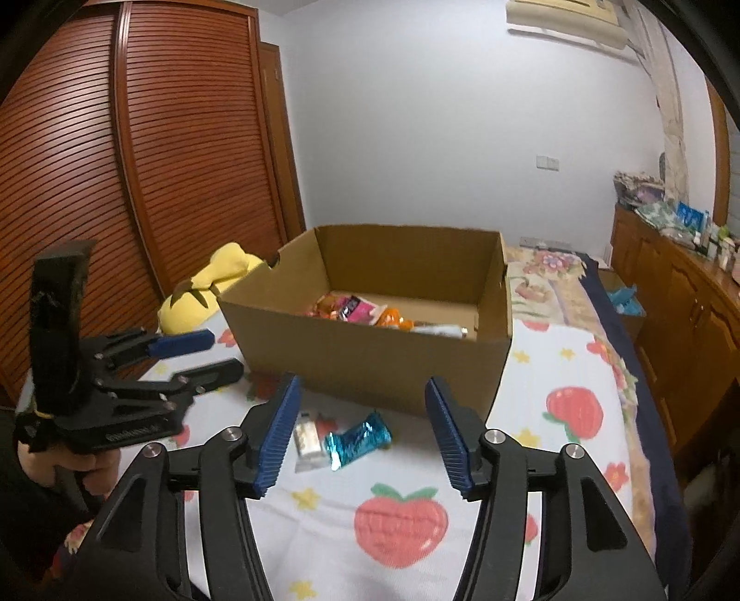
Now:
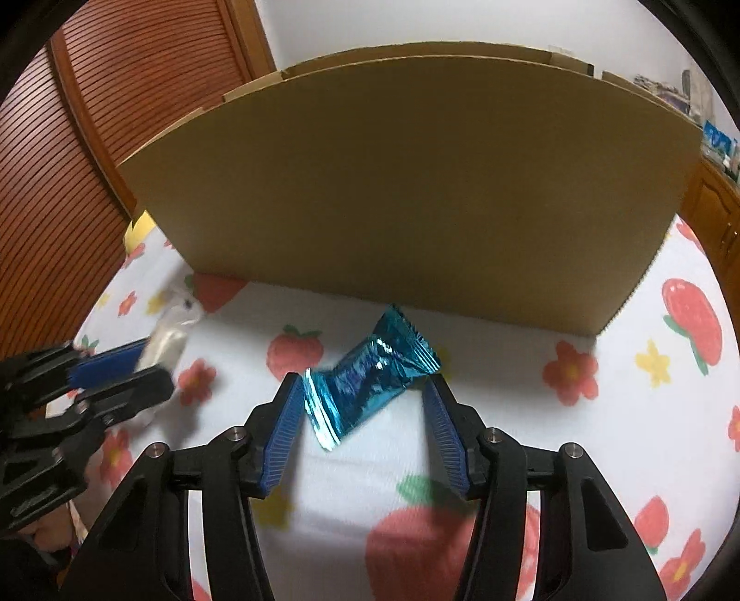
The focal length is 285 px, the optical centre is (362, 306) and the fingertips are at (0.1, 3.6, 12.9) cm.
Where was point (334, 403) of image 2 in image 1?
[342, 449]
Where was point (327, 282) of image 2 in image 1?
[341, 392]
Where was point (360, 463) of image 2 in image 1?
[351, 477]
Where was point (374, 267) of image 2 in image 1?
[366, 389]
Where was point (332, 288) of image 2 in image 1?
[343, 395]
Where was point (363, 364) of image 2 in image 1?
[358, 433]
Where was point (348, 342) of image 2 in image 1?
[351, 423]
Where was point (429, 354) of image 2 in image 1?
[388, 431]
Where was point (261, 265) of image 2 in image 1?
[298, 372]
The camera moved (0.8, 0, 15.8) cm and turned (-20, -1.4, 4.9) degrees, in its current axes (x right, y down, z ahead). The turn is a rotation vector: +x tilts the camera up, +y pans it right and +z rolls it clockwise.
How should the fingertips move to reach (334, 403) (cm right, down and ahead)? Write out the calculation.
Same point in image 1: (342, 449)
Lens distortion: too large to triangulate
Estimated depth ≈ 12.5 cm
Right of the camera ≈ -1.3 cm
Down from the camera ≈ 4.4 cm
Offset = (right, down, depth) - fingertips = (-1.3, 4.4, 12.5) - (0.1, 3.6, 12.9) = (-1.4, 0.8, -0.4) cm
Between the fingers? yes
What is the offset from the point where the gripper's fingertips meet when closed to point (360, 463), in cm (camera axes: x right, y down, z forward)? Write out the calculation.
Same point in image 1: (351, 477)
Lens distortion: too large to triangulate
Estimated depth ≈ 11.3 cm
Right of the camera ≈ 0.0 cm
Down from the camera ≈ 7.0 cm
Offset = (right, down, depth) - fingertips = (0.0, 7.0, 11.3) - (0.1, 3.6, 12.9) = (-0.1, 3.4, -1.6) cm
Between the fingers? no
